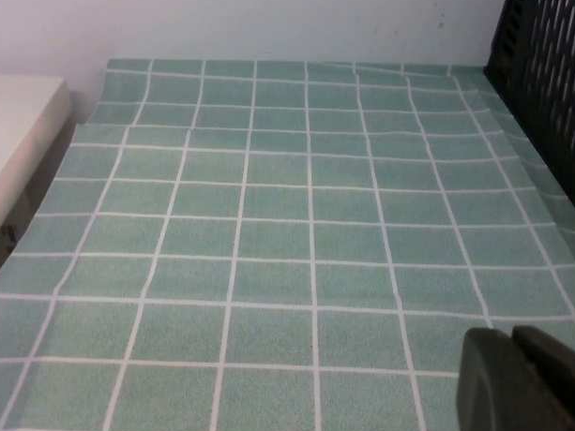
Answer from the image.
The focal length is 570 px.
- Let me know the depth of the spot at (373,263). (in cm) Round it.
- It's roughly 37 cm from the lens.
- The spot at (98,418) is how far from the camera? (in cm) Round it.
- The depth is 27 cm.
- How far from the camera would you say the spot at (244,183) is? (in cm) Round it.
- Roughly 43 cm from the viewpoint.
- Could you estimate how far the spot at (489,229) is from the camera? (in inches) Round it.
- Roughly 16 in from the viewpoint.
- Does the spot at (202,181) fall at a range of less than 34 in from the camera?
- yes
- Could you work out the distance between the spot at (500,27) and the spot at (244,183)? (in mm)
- approx 317 mm
